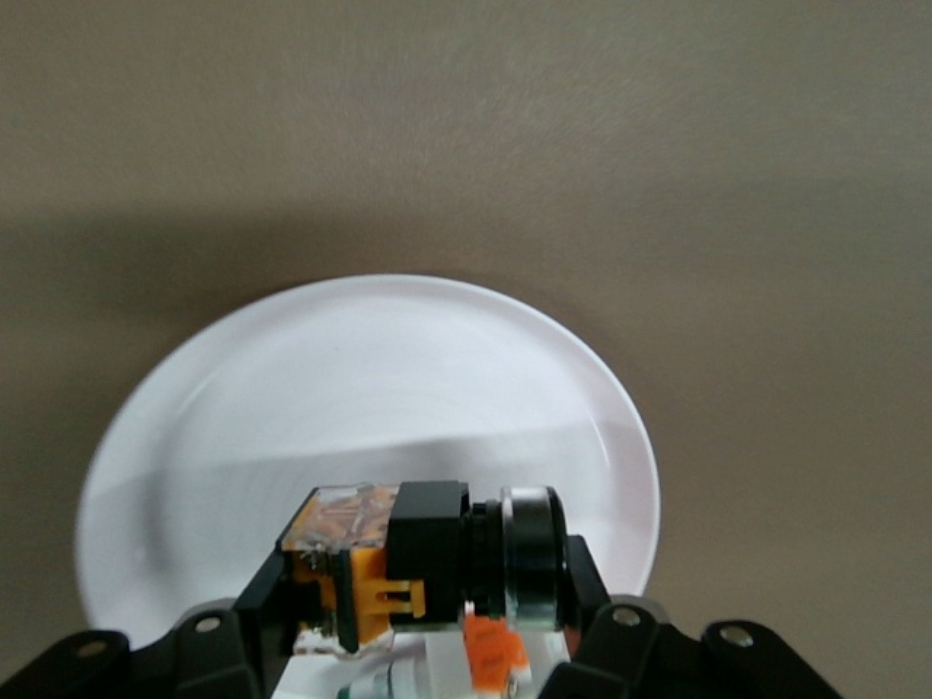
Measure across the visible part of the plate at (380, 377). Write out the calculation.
True size ≈ 16.7 cm
Edges: (87, 478), (641, 419)
Apparent size = √((641 − 87)² + (478 − 419)²) = 557 px
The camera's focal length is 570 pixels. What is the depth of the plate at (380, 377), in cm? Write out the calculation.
Depth = focal length × true size ÷ apparent size = 570 × 16.7 ÷ 557 = 17.1 cm
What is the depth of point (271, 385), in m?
0.173
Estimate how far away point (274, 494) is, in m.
0.183
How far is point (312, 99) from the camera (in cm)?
15.9
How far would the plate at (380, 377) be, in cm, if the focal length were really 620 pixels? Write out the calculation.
Depth = focal length × true size ÷ apparent size = 620 × 16.7 ÷ 557 = 18.6 cm
